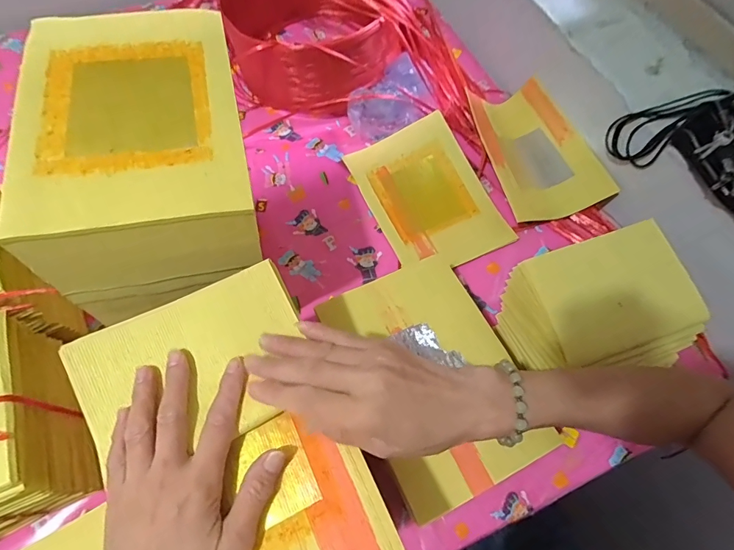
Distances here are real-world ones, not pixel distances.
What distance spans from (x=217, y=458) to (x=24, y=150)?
0.259 metres

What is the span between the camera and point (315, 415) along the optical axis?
0.273 m

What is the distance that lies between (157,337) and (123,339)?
0.075 feet

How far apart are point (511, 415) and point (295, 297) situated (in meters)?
0.323

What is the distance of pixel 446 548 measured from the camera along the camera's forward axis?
1.370 feet

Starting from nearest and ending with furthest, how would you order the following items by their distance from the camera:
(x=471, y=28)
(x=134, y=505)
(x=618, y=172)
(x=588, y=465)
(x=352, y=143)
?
(x=134, y=505) < (x=588, y=465) < (x=618, y=172) < (x=352, y=143) < (x=471, y=28)

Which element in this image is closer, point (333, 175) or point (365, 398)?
point (365, 398)

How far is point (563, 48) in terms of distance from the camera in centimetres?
57.7

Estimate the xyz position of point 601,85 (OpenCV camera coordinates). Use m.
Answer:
(0.303, -0.245, 0.541)

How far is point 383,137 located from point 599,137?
0.303m

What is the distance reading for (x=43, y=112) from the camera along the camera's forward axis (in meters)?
0.320

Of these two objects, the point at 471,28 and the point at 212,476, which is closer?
the point at 212,476

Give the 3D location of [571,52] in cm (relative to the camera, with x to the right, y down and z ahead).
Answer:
(27.7, -30.1, 56.6)

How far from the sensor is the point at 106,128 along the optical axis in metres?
0.320

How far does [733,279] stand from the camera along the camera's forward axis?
17.76 inches

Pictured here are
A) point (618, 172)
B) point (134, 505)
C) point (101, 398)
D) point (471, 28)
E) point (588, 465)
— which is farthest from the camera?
point (471, 28)

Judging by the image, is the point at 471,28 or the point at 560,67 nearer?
the point at 560,67

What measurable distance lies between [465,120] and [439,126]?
0.054 meters

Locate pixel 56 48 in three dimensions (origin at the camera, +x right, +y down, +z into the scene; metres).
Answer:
(-0.262, -0.191, 0.354)

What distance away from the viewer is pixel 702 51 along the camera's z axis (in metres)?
0.500

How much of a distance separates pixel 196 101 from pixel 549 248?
46.2 centimetres

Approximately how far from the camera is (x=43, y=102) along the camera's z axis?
1.065ft

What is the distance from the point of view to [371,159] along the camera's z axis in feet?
2.062
